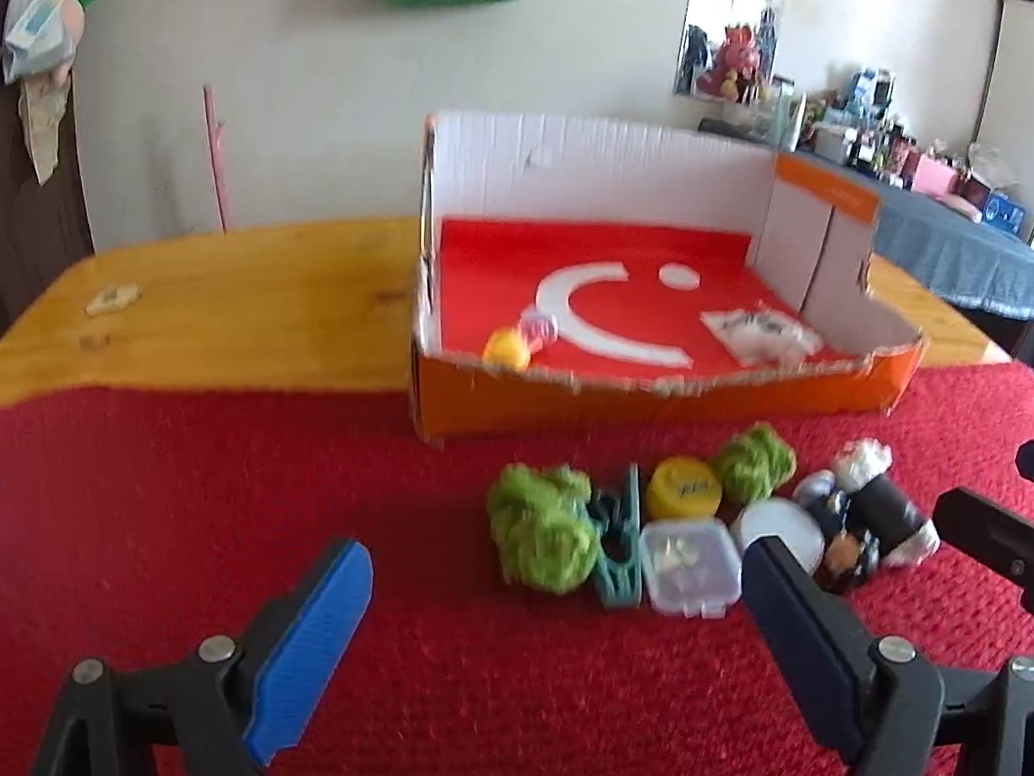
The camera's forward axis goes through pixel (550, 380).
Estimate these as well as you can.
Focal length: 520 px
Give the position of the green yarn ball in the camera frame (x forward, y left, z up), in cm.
(15.4, 0.4, -4.1)
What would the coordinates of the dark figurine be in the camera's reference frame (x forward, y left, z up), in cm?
(17.4, -11.2, -5.6)
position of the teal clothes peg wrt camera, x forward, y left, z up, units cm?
(17.5, -2.2, -5.3)
